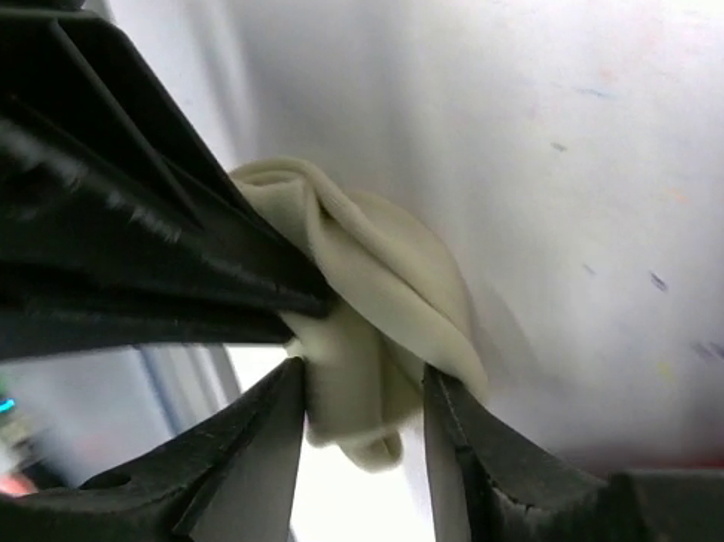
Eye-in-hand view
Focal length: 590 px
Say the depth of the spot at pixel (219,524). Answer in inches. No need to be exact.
Looks like 3 inches.
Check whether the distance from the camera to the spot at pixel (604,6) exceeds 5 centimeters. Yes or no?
yes
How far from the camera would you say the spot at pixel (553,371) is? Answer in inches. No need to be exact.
It's about 5 inches away.
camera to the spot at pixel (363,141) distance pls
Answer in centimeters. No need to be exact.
Depth: 14 centimeters.
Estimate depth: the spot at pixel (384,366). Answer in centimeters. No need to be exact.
The camera is 15 centimeters from the spot at pixel (384,366).
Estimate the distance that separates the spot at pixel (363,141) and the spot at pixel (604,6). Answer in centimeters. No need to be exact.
About 6 centimeters, straight-line.
